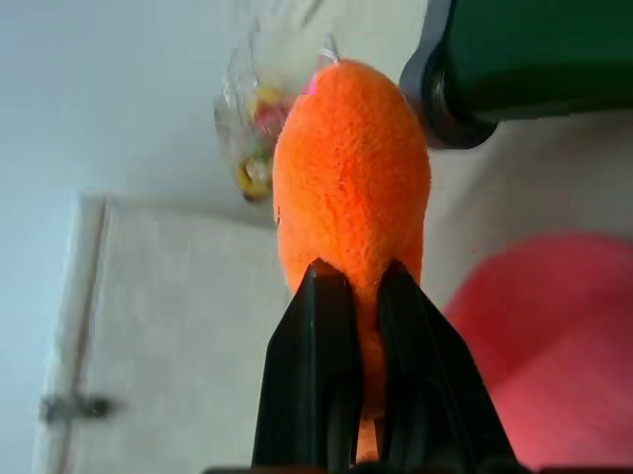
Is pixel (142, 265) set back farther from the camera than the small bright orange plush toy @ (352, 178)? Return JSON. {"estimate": true}
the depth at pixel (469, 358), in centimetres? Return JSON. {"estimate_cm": 6.6}
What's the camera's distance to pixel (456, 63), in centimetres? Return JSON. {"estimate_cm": 12.6}
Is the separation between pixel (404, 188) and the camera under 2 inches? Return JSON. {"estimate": false}
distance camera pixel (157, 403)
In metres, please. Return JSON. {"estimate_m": 0.334}
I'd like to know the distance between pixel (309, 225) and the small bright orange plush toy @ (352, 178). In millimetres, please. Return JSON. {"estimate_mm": 14}
